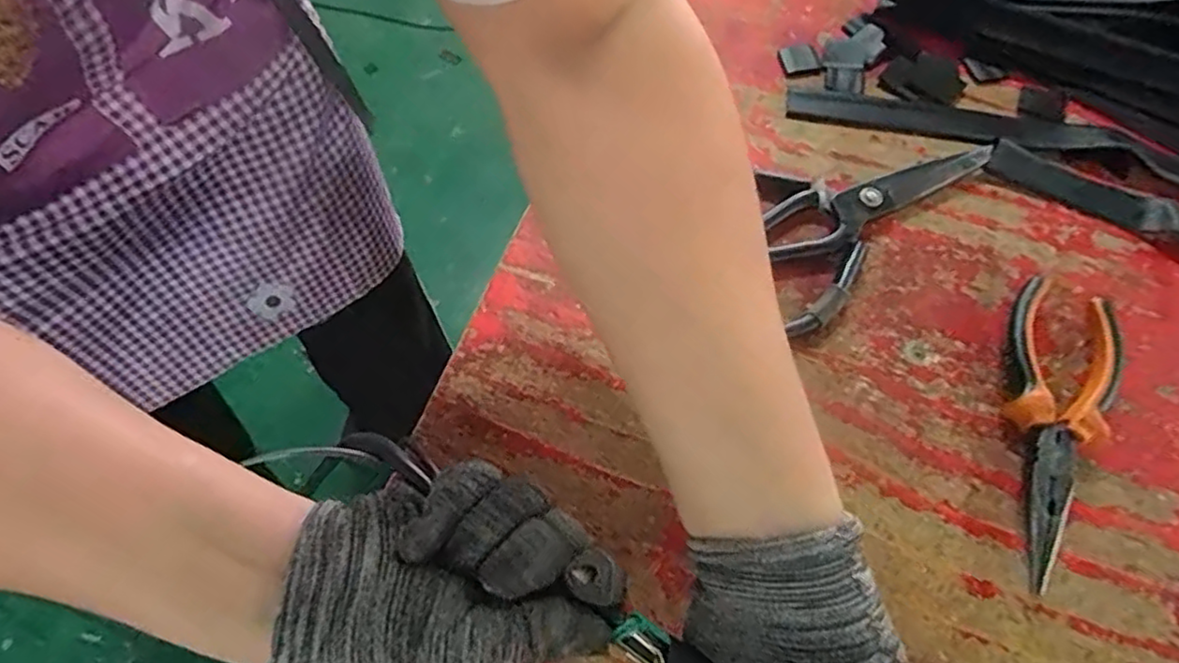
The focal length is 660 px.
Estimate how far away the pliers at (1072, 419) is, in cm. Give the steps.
Edge pixels: (1033, 277), (1041, 594)
True size parallel to the image plane ≈ 15.5 cm
Apparent size = √((1041 - 1033)² + (594 - 277)²) = 317 px
Distance from the camera = focal length × true size / apparent size = 660 × 15.5 / 317 = 32.3 cm
